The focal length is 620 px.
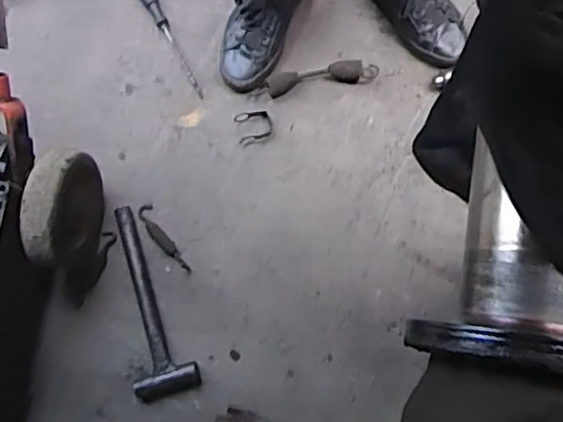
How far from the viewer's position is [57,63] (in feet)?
3.323

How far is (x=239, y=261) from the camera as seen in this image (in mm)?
951

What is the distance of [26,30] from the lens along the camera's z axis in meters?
1.020

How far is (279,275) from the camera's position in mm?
946

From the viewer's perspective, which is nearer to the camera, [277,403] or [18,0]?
[277,403]

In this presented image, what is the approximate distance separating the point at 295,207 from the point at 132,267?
0.265 m

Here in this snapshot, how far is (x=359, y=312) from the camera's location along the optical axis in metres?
0.934

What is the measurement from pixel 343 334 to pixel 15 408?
0.490 metres

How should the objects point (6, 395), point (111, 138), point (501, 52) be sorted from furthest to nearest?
point (111, 138)
point (6, 395)
point (501, 52)

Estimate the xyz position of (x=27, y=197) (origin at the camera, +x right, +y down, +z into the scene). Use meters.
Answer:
(-0.327, -0.018, 0.807)

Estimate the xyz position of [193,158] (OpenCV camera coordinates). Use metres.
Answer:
(-0.139, -0.083, 0.985)

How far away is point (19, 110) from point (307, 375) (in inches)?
21.59

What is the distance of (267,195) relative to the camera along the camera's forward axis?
3.178 feet

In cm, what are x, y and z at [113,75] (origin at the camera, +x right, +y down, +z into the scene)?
(-27.1, -21.8, 100.9)

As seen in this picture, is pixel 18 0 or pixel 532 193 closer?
pixel 532 193

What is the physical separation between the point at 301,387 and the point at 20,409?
1.355 feet

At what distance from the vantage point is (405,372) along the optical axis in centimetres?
93.0

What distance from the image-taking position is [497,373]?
0.331 m

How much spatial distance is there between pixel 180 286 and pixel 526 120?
0.693 meters

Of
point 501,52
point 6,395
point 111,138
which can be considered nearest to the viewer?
point 501,52

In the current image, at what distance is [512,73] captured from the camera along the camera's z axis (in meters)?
0.333

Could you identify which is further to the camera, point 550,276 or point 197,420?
point 197,420

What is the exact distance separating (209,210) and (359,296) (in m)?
0.266
